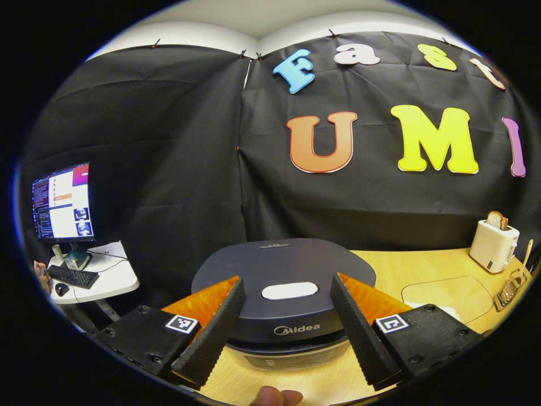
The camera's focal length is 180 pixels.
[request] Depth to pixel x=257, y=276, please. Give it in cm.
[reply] 18.1 centimetres
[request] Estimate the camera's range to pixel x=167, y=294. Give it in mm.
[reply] 727 millimetres
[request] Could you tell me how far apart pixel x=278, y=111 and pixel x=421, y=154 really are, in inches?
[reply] 26.6 inches
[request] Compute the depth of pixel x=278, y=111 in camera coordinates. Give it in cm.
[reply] 77.4 centimetres
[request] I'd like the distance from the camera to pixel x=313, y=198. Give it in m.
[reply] 0.665 metres
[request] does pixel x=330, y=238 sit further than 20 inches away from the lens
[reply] Yes
